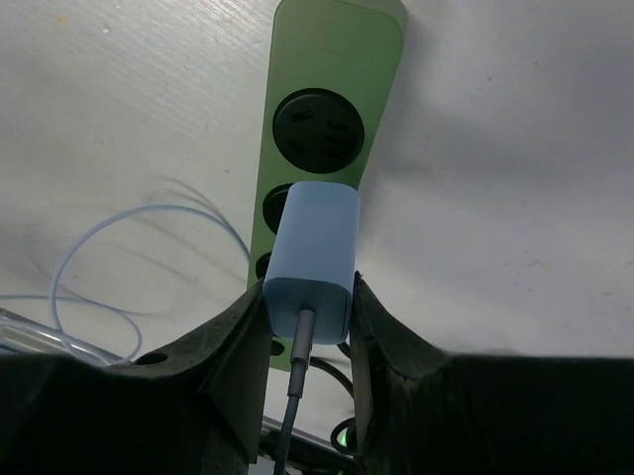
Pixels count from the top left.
- What is the true 3D distance from the spot at pixel 523,270 to the spot at pixel 476,164? Use a full sentence.
- The straight-line distance between the spot at pixel 523,270 and the spot at pixel 476,164 is 0.08 metres.
- does the spot at pixel 570,378 sit closer to the lens than the spot at pixel 523,270 does
(Y/N)
- Y
- The spot at pixel 275,188 — depth? Use a full sentence.
- Seen from the camera, the spot at pixel 275,188 lies at a depth of 0.18 metres.
- Could you estimate how far the spot at pixel 552,255 is from the camera? Use a full sentence.
- The distance from the camera to the spot at pixel 552,255 is 0.21 metres.
